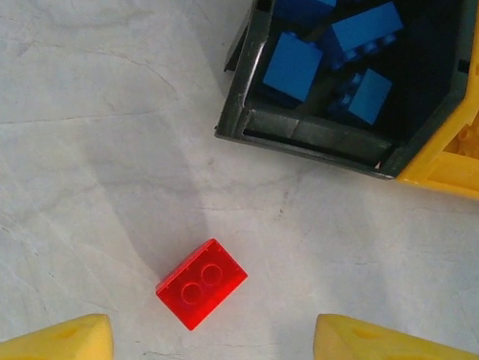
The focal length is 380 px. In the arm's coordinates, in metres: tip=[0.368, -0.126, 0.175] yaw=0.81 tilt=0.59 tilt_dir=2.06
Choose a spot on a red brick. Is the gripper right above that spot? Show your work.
Red brick: at (202, 282)
Going straight down, the gripper lands at: (167, 274)
Offset right in the picture ≈ 0.020 m
Offset up in the picture ≈ -0.005 m
Picture right, in the arm's axes = (cos(yaw), sin(yaw)) = (cos(0.81), sin(0.81)) = (0.689, 0.724)
Picture up, in the arm's axes = (-sin(yaw), cos(yaw)) = (-0.724, 0.689)
Move = offset right × picture right + offset up × picture up = 0.020 × (0.689, 0.724) + (-0.005) × (-0.724, 0.689) = (0.017, 0.011) m
Goal = tip + move = (0.368, -0.126) + (0.017, 0.011) = (0.385, -0.115) m
Distance to move = √(0.017² + 0.011²) = 0.02025 m
Lined up (within 0.02 m)? 0.02025 ≥ 0.02, so no
